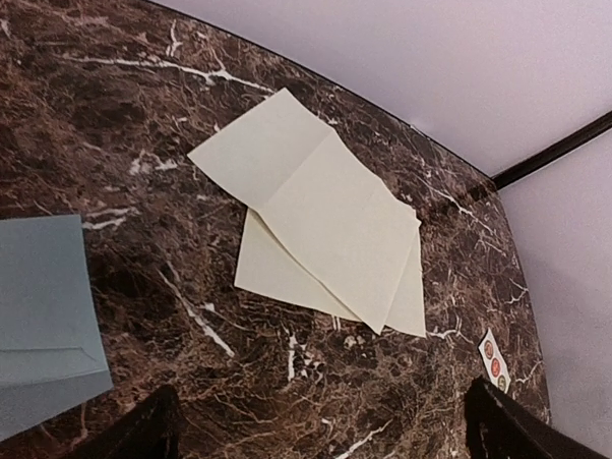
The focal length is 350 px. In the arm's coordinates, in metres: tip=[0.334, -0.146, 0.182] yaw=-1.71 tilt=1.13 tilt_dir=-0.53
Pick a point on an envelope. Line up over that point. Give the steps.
Envelope: at (53, 360)
Where the gripper would land: (172, 403)
Gap right in the picture ≈ -0.085 m
Gap up in the picture ≈ 0.010 m
Picture right, in the arm's axes = (cos(yaw), sin(yaw)) = (cos(-1.71), sin(-1.71)) = (-0.139, -0.990)
Picture up, in the arm's axes = (-sin(yaw), cos(yaw)) = (0.990, -0.139)
Move = gap right * picture right + gap up * picture up = -0.085 * (-0.139, -0.990) + 0.010 * (0.990, -0.139) = (0.022, 0.083) m
Goal = tip + move = (0.334, -0.146) + (0.022, 0.083) = (0.356, -0.063) m
Distance to move = sqrt(0.022^2 + 0.083^2) = 0.086 m
Lined up already (within 0.02 m)? 0.086 >= 0.02, so no
